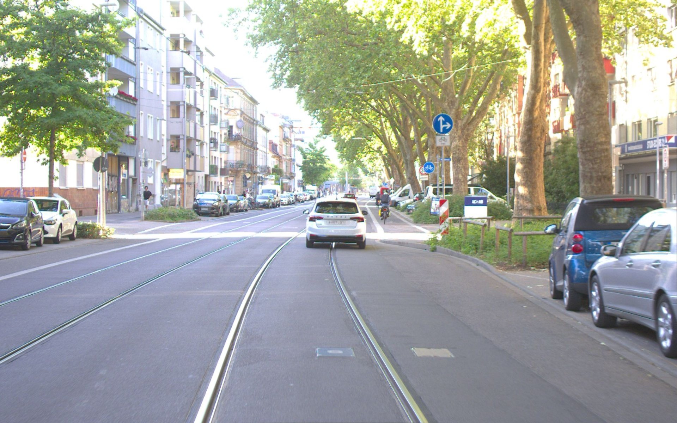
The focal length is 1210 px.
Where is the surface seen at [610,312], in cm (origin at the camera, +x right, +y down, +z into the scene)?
(317, 121, 1397)

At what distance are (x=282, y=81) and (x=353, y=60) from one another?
11.1 m

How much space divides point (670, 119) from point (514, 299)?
49411 millimetres

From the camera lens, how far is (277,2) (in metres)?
61.3

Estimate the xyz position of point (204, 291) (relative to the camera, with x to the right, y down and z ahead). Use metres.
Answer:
(-2.06, 1.30, 18.84)

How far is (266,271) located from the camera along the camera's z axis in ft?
78.1

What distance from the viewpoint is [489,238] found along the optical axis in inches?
1265

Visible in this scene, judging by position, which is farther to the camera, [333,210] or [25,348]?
[333,210]

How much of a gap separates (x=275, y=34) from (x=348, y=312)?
2030 inches

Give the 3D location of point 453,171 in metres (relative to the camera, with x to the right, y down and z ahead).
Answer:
(7.50, -2.31, 77.47)

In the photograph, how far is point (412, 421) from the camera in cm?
829

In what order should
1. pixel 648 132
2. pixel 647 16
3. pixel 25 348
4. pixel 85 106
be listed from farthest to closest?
pixel 648 132 → pixel 647 16 → pixel 85 106 → pixel 25 348

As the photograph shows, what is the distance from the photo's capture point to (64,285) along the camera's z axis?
20.3 m

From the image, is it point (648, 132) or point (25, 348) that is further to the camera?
point (648, 132)

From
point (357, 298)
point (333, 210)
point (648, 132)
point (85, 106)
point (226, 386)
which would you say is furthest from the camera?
point (648, 132)

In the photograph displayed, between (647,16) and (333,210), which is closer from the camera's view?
(333,210)

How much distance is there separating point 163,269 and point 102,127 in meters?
21.3

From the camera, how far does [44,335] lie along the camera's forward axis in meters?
13.2

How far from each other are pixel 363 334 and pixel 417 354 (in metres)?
1.71

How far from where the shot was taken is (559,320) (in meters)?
15.5

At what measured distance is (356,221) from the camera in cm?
3327

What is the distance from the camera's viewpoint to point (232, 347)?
12117mm

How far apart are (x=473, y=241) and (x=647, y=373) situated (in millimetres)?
21817
